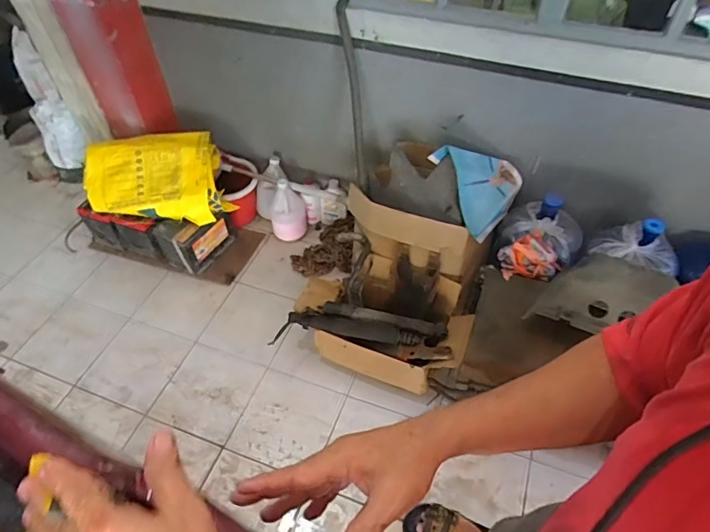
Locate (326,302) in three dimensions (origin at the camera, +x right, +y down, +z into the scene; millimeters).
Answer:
(-95, 119, 1578)

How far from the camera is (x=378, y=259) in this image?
1.604m

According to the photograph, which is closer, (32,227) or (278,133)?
(278,133)

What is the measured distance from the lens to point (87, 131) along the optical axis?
6.562ft

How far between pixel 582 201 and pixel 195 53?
145.2 centimetres

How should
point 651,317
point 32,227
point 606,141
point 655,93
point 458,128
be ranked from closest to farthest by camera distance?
point 651,317, point 655,93, point 606,141, point 458,128, point 32,227

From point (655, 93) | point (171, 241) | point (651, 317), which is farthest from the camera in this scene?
point (171, 241)

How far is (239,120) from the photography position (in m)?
1.877

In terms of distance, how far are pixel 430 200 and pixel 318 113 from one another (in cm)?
56.3

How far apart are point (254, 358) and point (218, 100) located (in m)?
0.988

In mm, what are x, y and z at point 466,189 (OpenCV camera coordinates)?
(341, -235, 1461)

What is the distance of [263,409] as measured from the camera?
5.050 ft

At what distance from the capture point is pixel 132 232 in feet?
6.282

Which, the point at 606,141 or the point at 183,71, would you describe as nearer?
the point at 606,141

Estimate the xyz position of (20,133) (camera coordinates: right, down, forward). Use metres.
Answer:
(-1.540, -0.613, 2.196)

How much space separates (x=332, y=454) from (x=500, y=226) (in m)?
1.350

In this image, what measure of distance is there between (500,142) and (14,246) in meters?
1.974

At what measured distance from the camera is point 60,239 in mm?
1984

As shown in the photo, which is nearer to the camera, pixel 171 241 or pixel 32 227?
pixel 171 241

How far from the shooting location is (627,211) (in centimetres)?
160.5

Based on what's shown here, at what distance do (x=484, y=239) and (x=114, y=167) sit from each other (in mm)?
1332

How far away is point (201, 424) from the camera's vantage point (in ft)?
4.903

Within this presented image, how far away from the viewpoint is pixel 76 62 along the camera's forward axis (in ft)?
5.765
